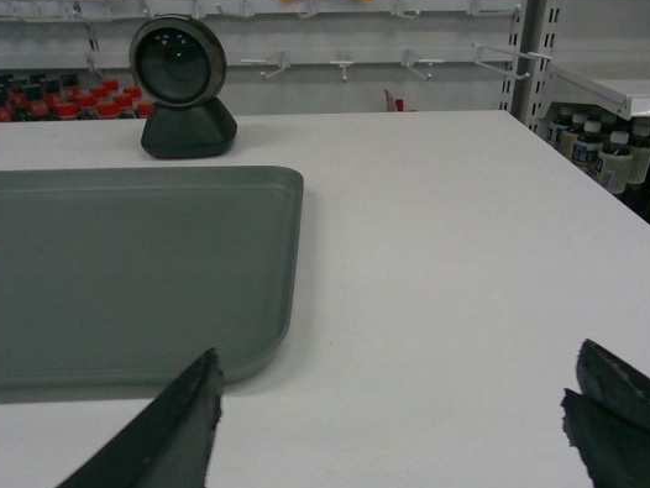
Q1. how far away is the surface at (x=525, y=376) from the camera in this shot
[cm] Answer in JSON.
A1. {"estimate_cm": 24.2}

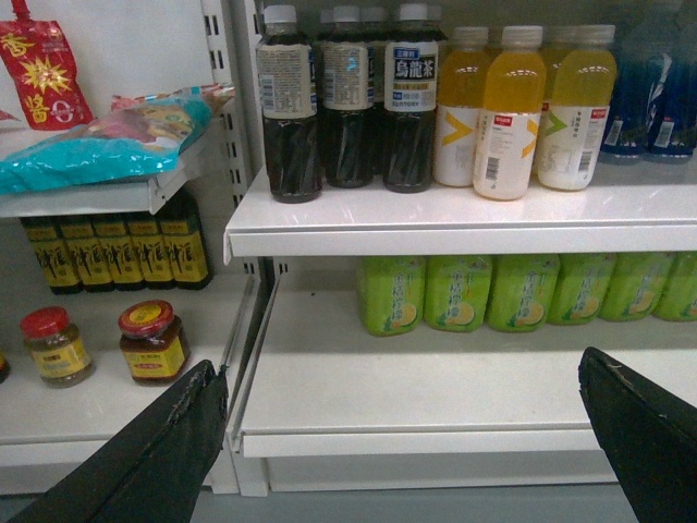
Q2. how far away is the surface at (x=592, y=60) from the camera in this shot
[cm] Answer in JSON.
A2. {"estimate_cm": 49.3}

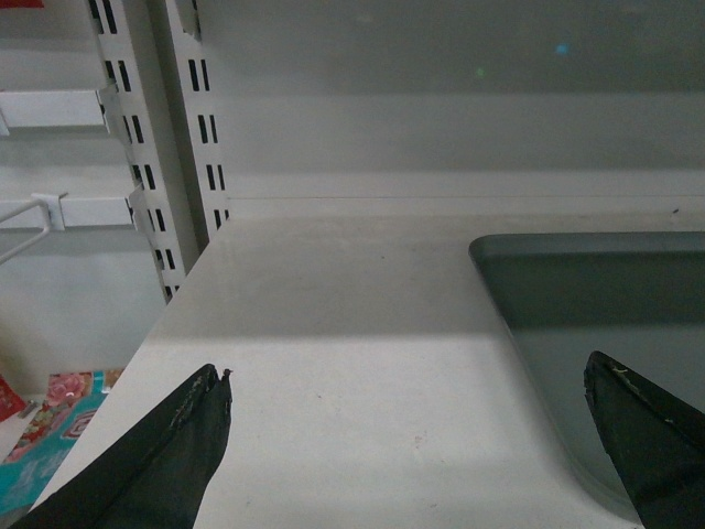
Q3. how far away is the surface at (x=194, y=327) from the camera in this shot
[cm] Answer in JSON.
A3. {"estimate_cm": 31.7}

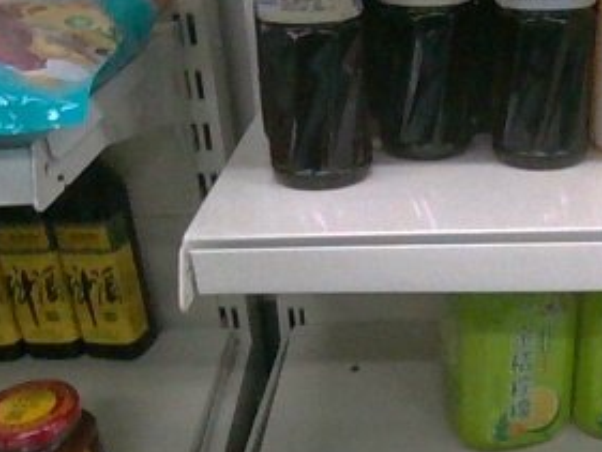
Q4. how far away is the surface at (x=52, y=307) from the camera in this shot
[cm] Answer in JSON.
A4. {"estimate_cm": 87.4}

